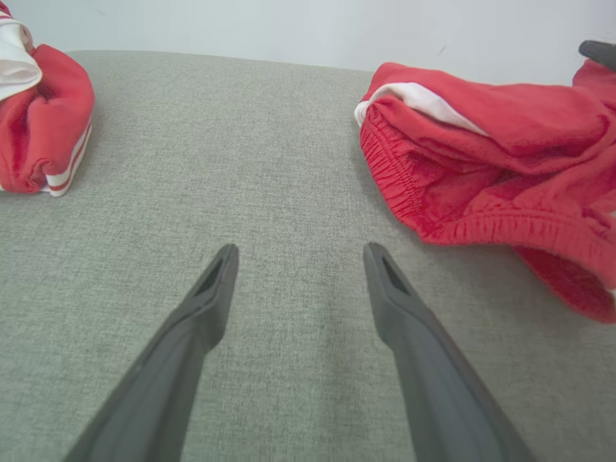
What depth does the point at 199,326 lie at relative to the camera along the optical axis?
77 millimetres

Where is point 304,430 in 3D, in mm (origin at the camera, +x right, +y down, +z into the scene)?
(-1, 80, 120)

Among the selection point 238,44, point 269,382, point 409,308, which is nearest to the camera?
point 409,308

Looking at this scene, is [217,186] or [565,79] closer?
[217,186]

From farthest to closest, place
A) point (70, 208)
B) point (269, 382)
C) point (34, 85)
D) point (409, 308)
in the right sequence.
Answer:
point (34, 85)
point (70, 208)
point (269, 382)
point (409, 308)

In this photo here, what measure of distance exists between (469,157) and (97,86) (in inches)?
12.56

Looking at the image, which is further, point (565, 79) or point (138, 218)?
point (565, 79)

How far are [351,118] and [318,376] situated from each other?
0.695ft

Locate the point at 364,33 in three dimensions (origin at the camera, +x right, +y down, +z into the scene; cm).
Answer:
(9.8, -33.9, 54.7)

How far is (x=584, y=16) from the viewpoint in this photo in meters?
0.52

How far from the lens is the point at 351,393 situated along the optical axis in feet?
0.43

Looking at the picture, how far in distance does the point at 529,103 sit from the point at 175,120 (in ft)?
0.77

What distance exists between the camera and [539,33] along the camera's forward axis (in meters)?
0.54

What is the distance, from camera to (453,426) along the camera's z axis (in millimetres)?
56

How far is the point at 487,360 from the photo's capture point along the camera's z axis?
142 mm

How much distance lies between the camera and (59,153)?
6.61 inches

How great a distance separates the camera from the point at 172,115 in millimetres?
249

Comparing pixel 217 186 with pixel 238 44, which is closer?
pixel 217 186

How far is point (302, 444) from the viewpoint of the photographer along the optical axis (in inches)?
4.62

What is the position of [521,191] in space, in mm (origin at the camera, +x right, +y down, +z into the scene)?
(100, -18, 146)

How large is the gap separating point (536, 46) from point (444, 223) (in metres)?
0.60

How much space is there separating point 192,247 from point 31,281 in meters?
0.08

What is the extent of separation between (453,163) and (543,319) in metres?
0.09
